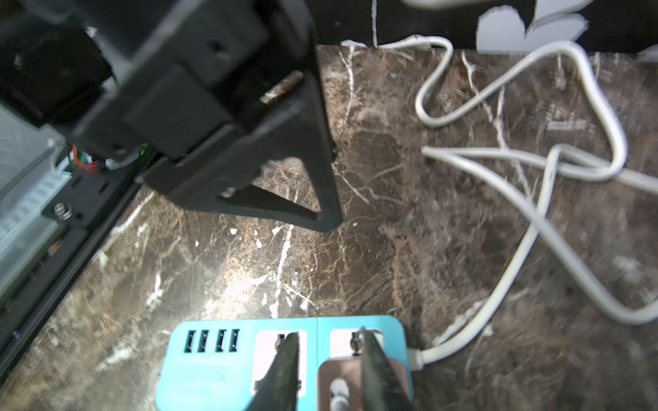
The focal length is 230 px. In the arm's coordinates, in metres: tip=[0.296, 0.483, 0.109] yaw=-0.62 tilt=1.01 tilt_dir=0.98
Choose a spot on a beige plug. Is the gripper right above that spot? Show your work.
Beige plug: at (341, 370)
Where the gripper would land: (330, 349)
Error right in the picture ≈ 0.006 m
Error up in the picture ≈ -0.010 m
Picture right, in the arm's axes = (cos(yaw), sin(yaw)) = (cos(-0.62), sin(-0.62)) = (0.814, -0.581)
Picture up, in the arm's axes = (-sin(yaw), cos(yaw)) = (0.581, 0.814)
Move = error right * picture right + error up * picture up = 0.006 * (0.814, -0.581) + (-0.010) * (0.581, 0.814) = (-0.001, -0.012) m
Target = tip + move = (0.296, 0.483) + (-0.001, -0.012) = (0.295, 0.471) m
Length of the move = sqrt((-0.001)^2 + (-0.012)^2) = 0.012 m
Lined up (within 0.02 m)? 0.012 < 0.02, so yes
